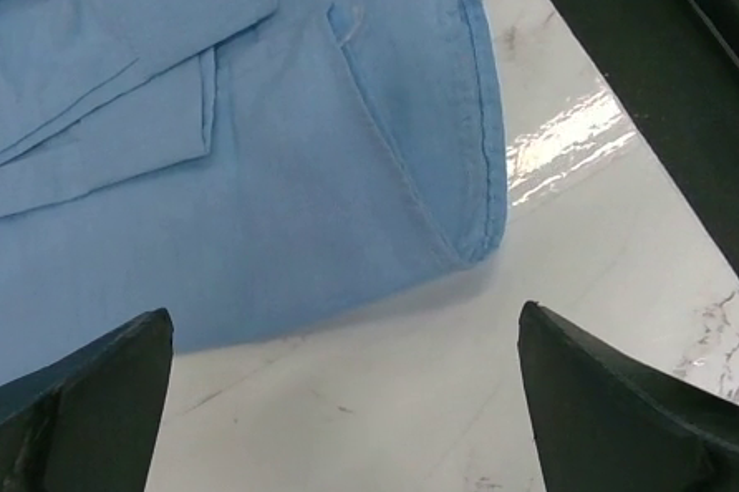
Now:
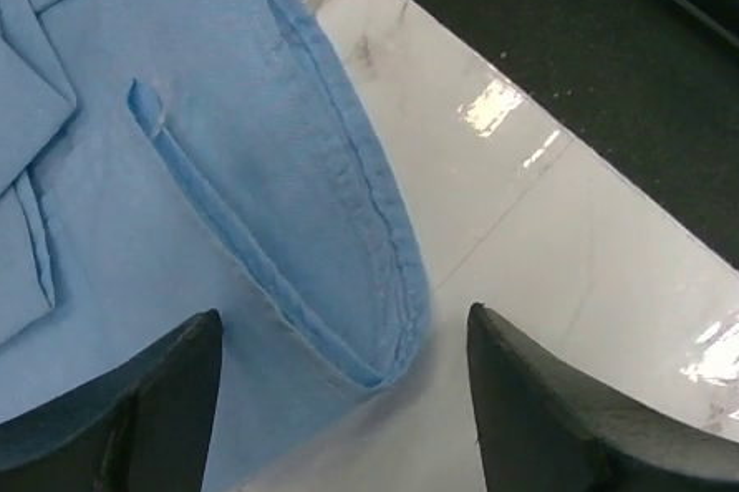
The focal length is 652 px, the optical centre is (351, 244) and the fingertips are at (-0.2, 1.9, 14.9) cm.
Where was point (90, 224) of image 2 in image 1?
[255, 100]
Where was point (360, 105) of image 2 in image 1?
[495, 74]
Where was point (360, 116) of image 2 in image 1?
[493, 83]
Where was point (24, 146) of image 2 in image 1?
[223, 26]
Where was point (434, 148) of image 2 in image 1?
[541, 121]
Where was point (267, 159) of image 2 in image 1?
[414, 91]
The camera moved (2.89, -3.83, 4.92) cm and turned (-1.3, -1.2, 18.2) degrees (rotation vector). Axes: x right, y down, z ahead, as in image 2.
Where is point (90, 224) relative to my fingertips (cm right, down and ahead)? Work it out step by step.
Match in image 1: (255, 100)
Lens distortion: small
Without the rotation = (255, 100) rotated by (1.3, 1.2, -18.2) degrees = (226, 120)
Parallax in x = 226 - 90 = 136 px
Pixels from centre = 226 - 351 = -125 px
Depth = (focal length * move right - pixels from centre * move ahead) / parallax = (652 * 2.89 - (-125) * 4.92) / 136 = (1884.28 - (-615)) / 136 = 2499.28 / 136 = 18.4 cm
Right of the camera = (x - centre x) * depth / focal length = (90 - 351) * 18.4 / 652 = -7.4 cm
Down from the camera = (y - centre y) * depth / focal length = (224 - 244) * 18.4 / 652 = -0.6 cm
Offset = (right, down, depth) - fingertips = (-7.4, -0.6, 18.4) - (-0.2, 1.9, 14.9) = (-7.2, -2.5, 3.5) cm
Between the fingers? no
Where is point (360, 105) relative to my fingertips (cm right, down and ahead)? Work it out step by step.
Match in image 1: (495, 74)
Lens distortion: small
Without the rotation = (495, 74) rotated by (1.3, 1.2, -18.2) degrees = (447, 18)
Parallax in x = 447 - 360 = 87 px
Pixels from centre = 447 - 351 = 96 px
Depth = (focal length * move right - pixels from centre * move ahead) / parallax = (652 * 2.89 - 96 * 4.92) / 87 = (1884.28 - 472.32) / 87 = 1411.96 / 87 = 16.2 cm
Right of the camera = (x - centre x) * depth / focal length = (360 - 351) * 16.2 / 652 = 0.2 cm
Down from the camera = (y - centre y) * depth / focal length = (105 - 244) * 16.2 / 652 = -3.5 cm
Offset = (right, down, depth) - fingertips = (0.2, -3.5, 16.2) - (-0.2, 1.9, 14.9) = (0.4, -5.4, 1.3) cm
Between the fingers? no
